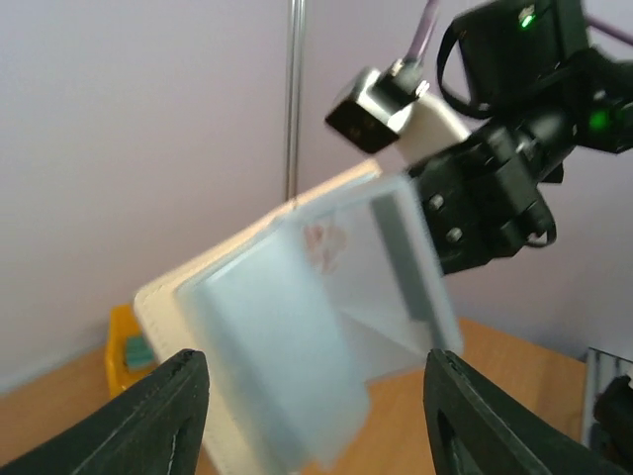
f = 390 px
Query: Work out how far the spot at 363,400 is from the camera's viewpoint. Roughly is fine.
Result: Roughly 190 millimeters.
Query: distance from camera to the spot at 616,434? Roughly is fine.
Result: Roughly 429 millimeters.
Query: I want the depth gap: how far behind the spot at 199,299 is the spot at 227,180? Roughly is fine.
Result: Roughly 710 millimeters.
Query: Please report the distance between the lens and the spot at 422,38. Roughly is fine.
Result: Roughly 220 millimeters.
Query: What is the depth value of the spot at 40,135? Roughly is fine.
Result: Roughly 536 millimeters.
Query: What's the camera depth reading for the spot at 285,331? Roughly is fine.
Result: Roughly 170 millimeters.
